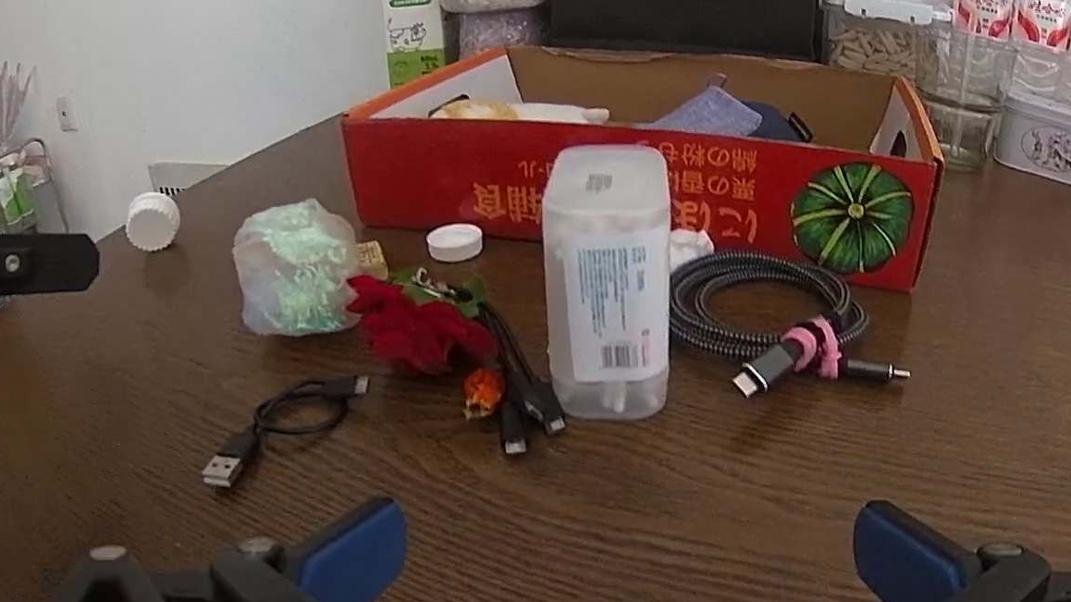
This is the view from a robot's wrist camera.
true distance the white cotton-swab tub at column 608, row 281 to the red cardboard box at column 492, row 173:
16.6cm.
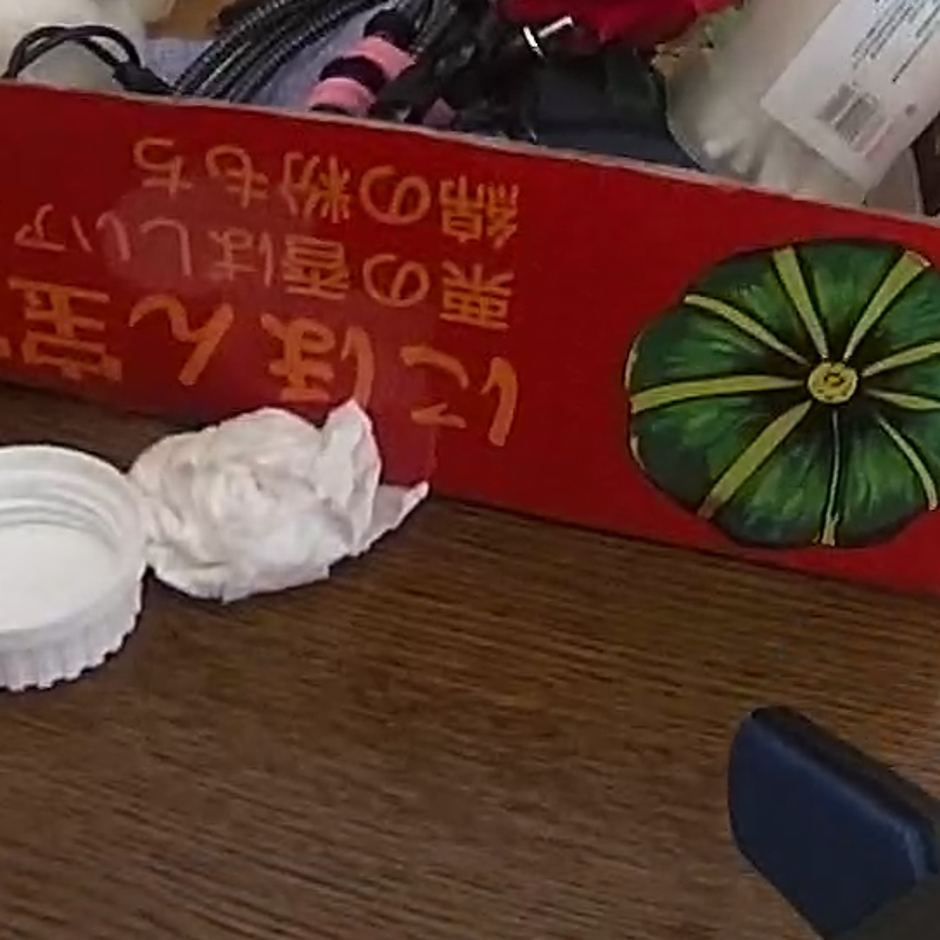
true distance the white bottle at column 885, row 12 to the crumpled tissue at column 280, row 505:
14.8cm.
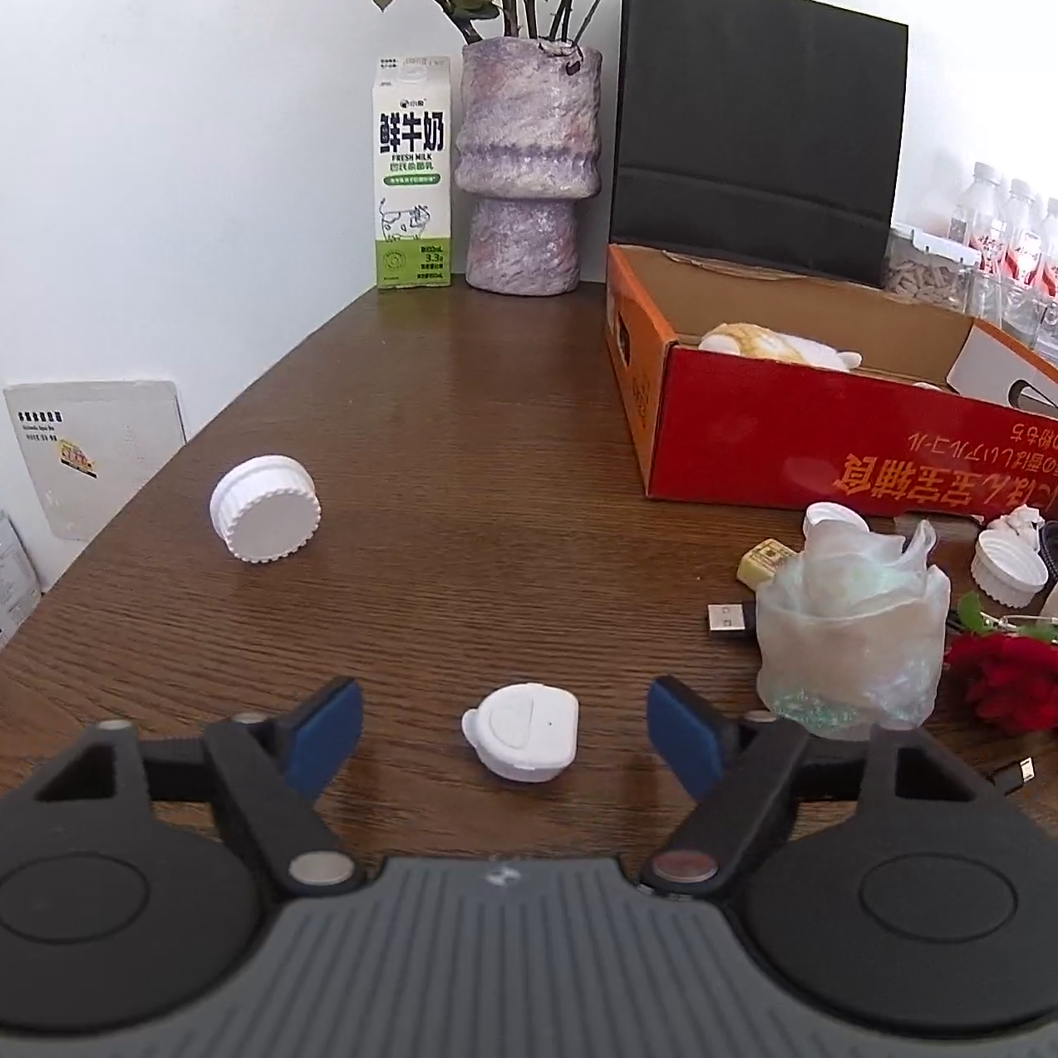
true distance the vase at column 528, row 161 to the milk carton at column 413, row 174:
11.2cm.
